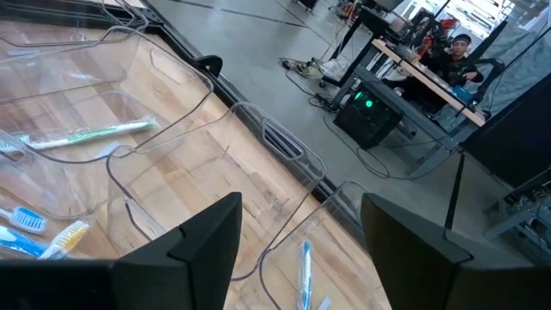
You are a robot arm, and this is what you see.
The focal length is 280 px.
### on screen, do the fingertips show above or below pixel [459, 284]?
above

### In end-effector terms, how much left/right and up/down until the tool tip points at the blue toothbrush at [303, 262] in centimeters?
right 3.2, down 23.2

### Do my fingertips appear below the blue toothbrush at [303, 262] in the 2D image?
no

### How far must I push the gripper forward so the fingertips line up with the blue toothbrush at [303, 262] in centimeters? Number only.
23.3

